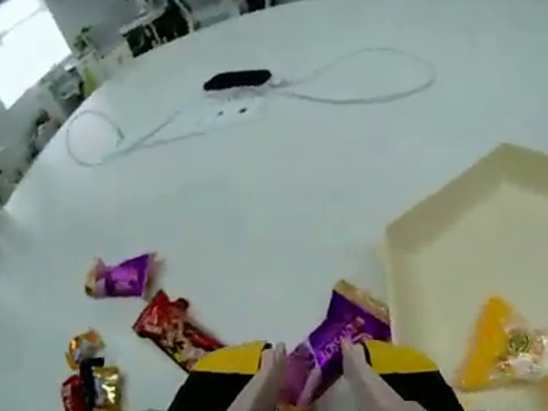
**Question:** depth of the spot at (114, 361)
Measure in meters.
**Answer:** 0.200 m

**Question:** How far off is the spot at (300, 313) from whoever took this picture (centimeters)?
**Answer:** 18.1 cm

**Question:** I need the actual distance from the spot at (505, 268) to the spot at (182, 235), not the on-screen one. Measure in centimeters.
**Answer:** 24.7 cm

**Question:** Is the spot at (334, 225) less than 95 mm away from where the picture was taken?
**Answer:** Nope

